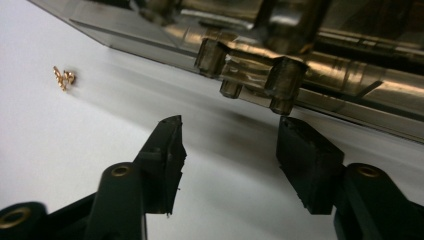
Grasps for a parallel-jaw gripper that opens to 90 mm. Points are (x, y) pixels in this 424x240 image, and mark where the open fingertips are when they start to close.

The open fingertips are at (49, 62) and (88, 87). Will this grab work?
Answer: Yes

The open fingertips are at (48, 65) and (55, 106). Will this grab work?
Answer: No

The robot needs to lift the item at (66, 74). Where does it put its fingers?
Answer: [[64, 116], [74, 42]]

